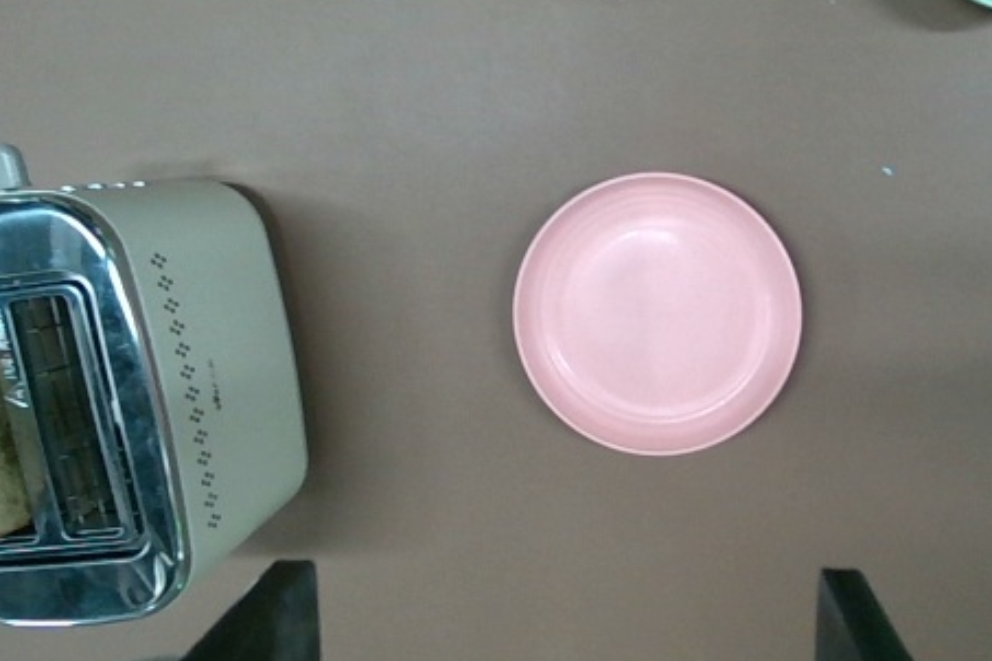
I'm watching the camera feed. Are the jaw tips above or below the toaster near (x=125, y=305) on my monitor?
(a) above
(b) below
b
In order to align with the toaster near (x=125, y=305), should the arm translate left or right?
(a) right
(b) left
b
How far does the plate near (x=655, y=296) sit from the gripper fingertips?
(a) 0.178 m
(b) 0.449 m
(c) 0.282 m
b
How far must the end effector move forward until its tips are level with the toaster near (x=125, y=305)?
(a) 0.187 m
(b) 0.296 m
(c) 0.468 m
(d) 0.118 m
b
